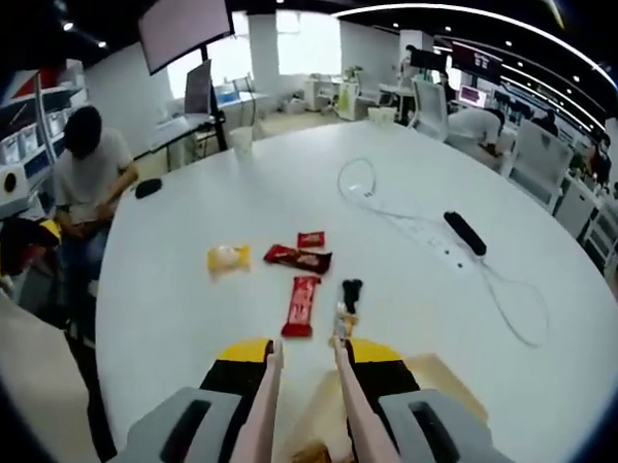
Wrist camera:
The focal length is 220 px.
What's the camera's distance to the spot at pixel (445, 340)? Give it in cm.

roughly 21.0cm

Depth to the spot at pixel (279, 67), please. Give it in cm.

roughly 379.4cm

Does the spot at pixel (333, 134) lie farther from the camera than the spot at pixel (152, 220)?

yes

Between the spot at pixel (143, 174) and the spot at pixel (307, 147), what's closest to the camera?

the spot at pixel (307, 147)

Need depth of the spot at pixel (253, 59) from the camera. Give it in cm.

roughly 345.5cm

